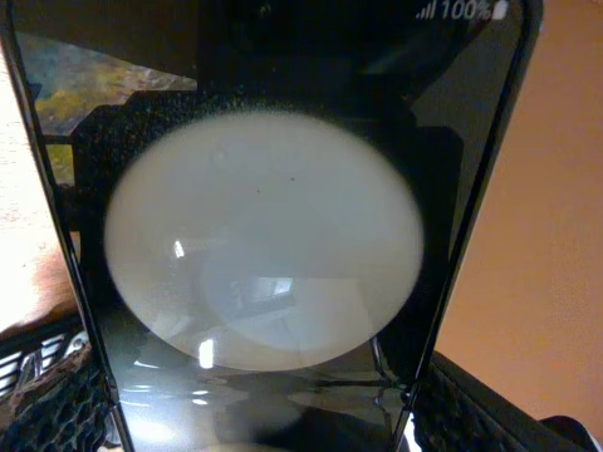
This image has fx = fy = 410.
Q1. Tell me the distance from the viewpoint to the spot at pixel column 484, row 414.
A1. ~2.7 in

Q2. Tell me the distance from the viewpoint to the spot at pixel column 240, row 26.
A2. ~2.4 in

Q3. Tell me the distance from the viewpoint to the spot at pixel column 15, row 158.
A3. ~9.7 in

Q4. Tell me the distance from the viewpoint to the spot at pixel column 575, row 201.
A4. ~30.5 in

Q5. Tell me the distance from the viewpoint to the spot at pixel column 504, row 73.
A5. ~2.5 in

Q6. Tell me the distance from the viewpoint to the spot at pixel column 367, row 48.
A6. ~2.5 in

